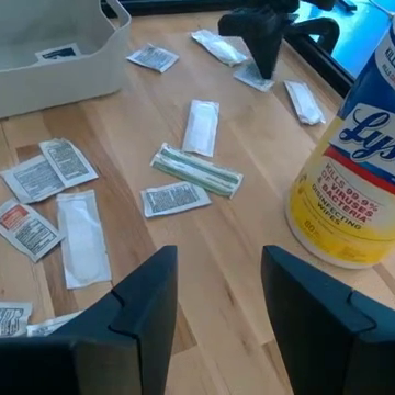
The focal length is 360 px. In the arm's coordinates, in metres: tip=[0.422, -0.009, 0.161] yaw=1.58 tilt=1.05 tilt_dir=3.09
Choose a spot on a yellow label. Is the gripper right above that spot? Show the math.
Yellow label: at (387, 143)
Where the gripper would land: (180, 382)
Gap right in the picture ≈ 0.115 m
Gap up in the picture ≈ 0.108 m
Picture right, in the arm's axes = (cos(yaw), sin(yaw)) = (cos(1.58), sin(1.58)) = (-0.009, 1.000)
Picture up, in the arm's axes = (-sin(yaw), cos(yaw)) = (-1.000, -0.009)
Move = gap right · picture right + gap up · picture up = 0.115 · (-0.009, 1.000) + 0.108 · (-1.000, -0.009) = (-0.109, 0.114) m
Target = tip + move = (0.422, -0.009) + (-0.109, 0.114) = (0.313, 0.105) m
Distance to move = √((-0.109)² + 0.114²) = 0.158 m
Lined up (within 0.02 m)? 0.158 ≥ 0.02, so no
